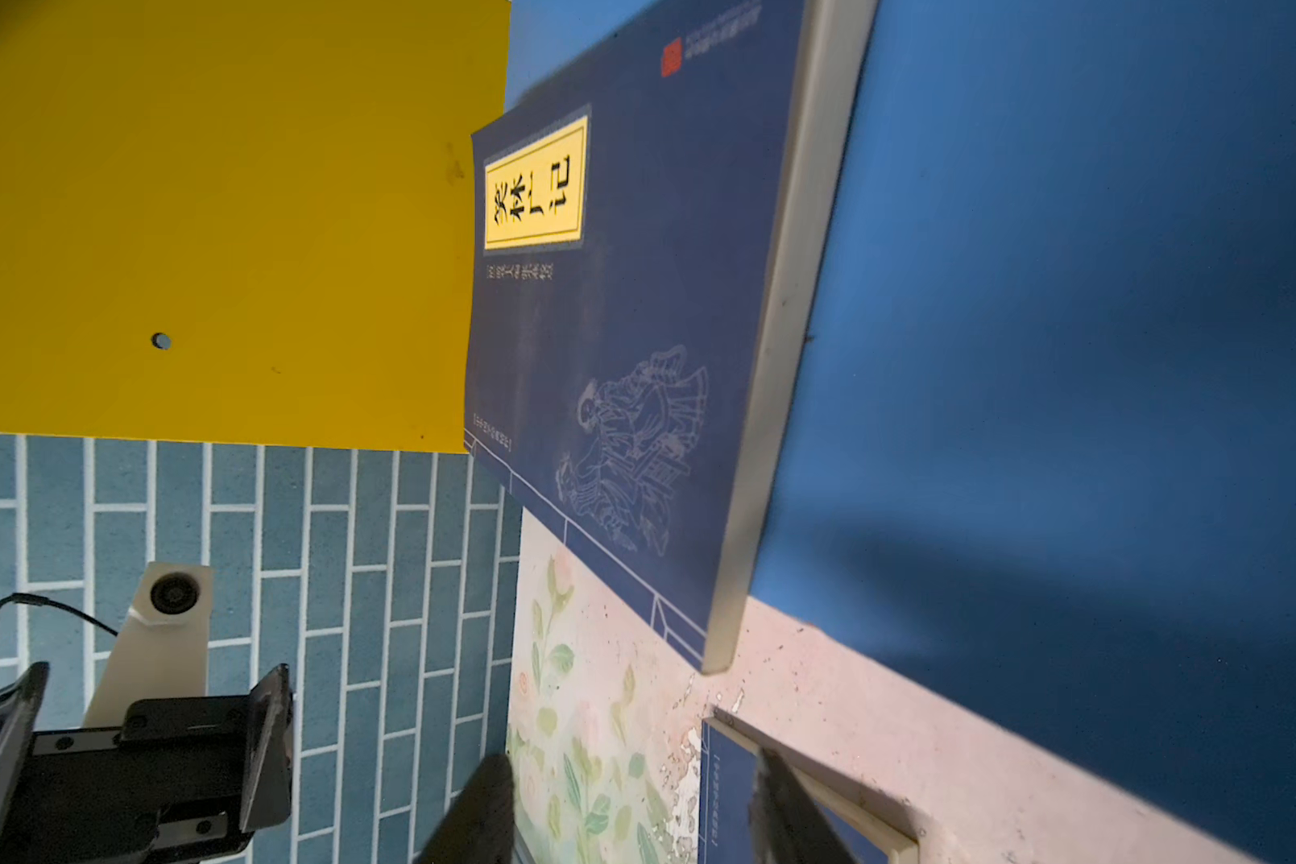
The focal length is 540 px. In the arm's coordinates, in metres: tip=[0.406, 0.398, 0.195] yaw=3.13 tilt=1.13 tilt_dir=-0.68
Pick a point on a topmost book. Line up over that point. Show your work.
Topmost book: pixel (659, 167)
Where the gripper would land: (775, 734)
Gap right in the picture ~ -0.012 m
Gap up in the picture ~ 0.121 m
Picture right, in the arm's axes = (cos(yaw), sin(yaw)) = (cos(3.13), sin(3.13)) = (-1.000, 0.012)
Picture up, in the arm's axes = (-sin(yaw), cos(yaw)) = (-0.012, -1.000)
Move = gap right * picture right + gap up * picture up = -0.012 * (-1.000, 0.012) + 0.121 * (-0.012, -1.000) = (0.011, -0.121) m
Goal = tip + move = (0.406, 0.398) + (0.011, -0.121) = (0.417, 0.277) m
Length of the move = sqrt(0.011**2 + (-0.121)**2) = 0.121 m
Lined up to begin with (within 0.02 m)? 0.121 >= 0.02, so no
